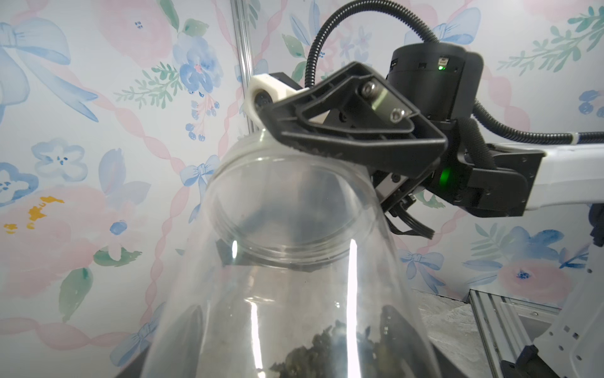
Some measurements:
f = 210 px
Input: Tell me how far into the scene pixel (436, 105) sits, measured from the camera.
Output: About 16 cm.
Input: Guess how far pixel (372, 266) is from the lens.
Output: About 7 cm.
Input: Pixel (258, 24) — depth?
Output: About 68 cm.
